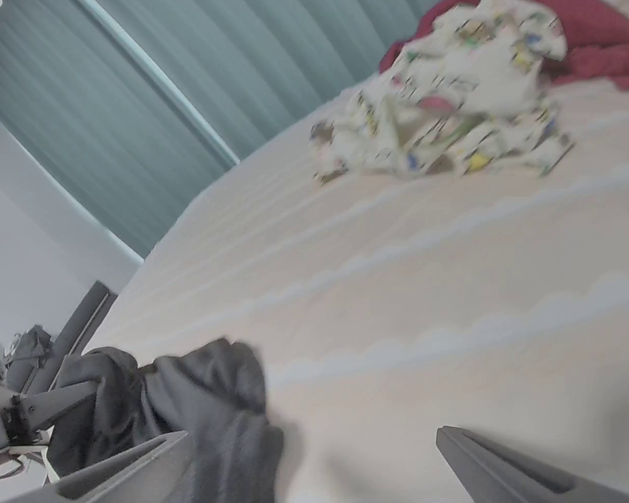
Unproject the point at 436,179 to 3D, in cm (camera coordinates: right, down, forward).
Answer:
(10.1, -6.2, 21.4)

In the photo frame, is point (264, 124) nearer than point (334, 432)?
No

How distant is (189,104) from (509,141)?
175.8cm

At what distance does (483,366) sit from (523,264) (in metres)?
0.059

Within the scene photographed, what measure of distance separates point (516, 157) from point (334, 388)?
0.650 feet

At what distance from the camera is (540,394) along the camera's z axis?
0.073m

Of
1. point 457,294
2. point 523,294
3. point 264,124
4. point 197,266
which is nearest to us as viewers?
point 523,294

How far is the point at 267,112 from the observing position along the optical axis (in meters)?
1.457

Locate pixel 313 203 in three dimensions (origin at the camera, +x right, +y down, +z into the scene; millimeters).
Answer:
(-1, -59, 330)

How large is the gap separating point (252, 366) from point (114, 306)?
3.431 feet

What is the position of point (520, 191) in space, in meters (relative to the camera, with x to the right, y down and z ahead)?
(0.134, -0.044, 0.151)

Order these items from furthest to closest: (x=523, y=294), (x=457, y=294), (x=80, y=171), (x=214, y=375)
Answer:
(x=80, y=171) > (x=214, y=375) > (x=457, y=294) > (x=523, y=294)

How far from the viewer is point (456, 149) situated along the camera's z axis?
19.2 centimetres

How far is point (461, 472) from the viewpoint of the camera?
60 mm

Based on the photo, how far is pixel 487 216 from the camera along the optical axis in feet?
0.505

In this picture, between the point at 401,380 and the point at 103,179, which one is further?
the point at 103,179

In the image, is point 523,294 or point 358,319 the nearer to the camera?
point 523,294

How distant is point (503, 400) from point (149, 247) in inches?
108.11

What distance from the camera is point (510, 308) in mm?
106

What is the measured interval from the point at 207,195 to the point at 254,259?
1.043 meters

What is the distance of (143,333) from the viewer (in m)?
0.412

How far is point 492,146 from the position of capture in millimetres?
175

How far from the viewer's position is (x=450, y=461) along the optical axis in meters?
0.067
